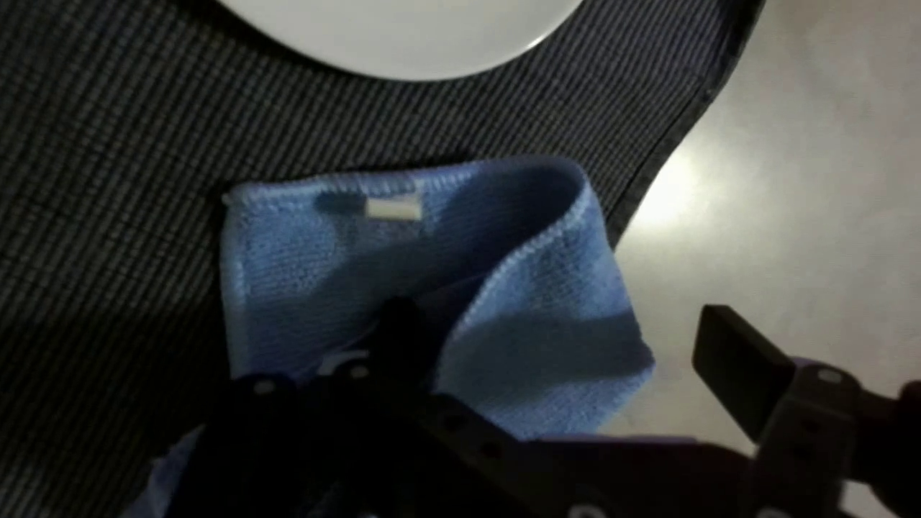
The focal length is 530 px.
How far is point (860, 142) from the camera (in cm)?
23.1
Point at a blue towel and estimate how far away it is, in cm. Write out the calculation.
Position in the image: (519, 373)
Opposite edges: (227, 325), (624, 288)
Apparent size = √((624 − 227)² + (325 − 288)²) = 399 px
Real size ≈ 11.0 cm
Distance from the camera = focal length × real size ÷ apparent size = 530 × 11.0 ÷ 399 = 14.6 cm
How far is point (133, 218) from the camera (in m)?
0.132
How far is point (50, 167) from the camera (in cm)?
12.4
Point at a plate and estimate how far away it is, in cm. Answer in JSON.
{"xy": [411, 40], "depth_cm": 13.9}
